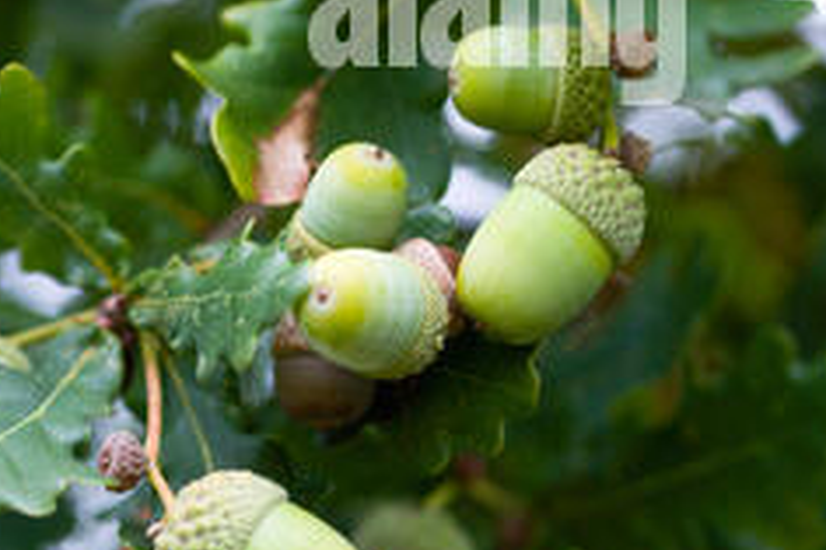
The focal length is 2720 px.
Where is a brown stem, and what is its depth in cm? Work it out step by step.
Pixel: (155, 422)
Edges: (145, 334), (166, 513)
Span in pixels = √((166 - 145)² + (513 - 334)²) = 180 px
Actual span ≈ 2.2 cm
Distance = focal length × actual span / span in pixels = 2720 × 2.2 / 180 = 33.2 cm
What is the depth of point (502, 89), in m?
0.32
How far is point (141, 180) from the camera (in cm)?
40.4
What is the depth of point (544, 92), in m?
0.32
